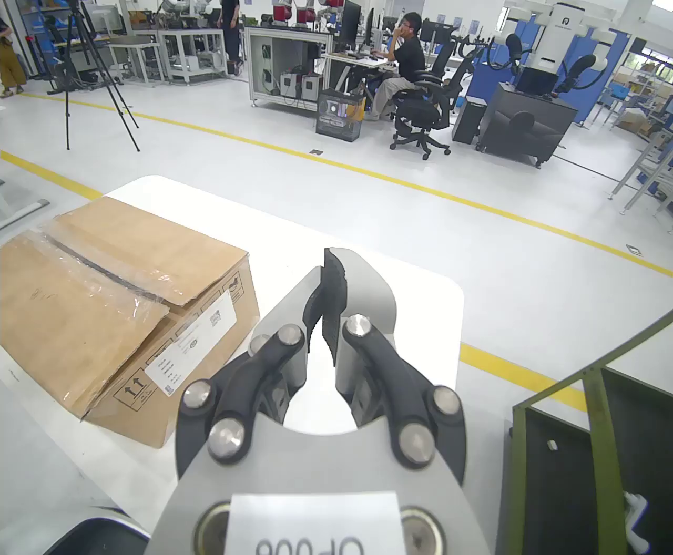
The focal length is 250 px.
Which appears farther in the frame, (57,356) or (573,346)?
(573,346)

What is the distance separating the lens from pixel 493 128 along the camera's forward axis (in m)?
2.39

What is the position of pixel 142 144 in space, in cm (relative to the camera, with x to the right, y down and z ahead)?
(-162.6, -109.0, 216.5)

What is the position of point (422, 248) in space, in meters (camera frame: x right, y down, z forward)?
(0.555, -0.108, 1.461)

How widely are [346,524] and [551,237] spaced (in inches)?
86.01

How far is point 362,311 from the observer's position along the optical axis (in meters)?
0.10

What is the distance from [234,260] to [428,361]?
310 mm

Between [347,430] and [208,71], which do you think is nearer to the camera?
[347,430]

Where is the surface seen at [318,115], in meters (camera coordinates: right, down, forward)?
(-0.082, -1.477, 2.419)

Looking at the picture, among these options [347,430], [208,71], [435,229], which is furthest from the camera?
[208,71]

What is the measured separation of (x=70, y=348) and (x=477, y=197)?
2228 millimetres

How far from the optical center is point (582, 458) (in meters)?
0.68

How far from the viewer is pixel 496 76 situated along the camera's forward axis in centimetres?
281.5

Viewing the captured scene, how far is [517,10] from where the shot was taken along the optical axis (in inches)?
89.01

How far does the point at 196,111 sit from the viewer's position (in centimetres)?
271.9

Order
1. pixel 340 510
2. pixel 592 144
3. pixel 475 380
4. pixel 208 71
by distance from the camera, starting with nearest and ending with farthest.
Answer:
pixel 340 510, pixel 475 380, pixel 592 144, pixel 208 71

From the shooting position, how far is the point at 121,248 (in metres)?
0.27

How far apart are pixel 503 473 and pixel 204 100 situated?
13.276 feet

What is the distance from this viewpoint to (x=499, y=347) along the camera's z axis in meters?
1.06

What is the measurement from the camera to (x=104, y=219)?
1.018 ft

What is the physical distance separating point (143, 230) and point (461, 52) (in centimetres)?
378.3

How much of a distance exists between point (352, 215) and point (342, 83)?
1862mm

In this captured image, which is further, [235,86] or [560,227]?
[235,86]
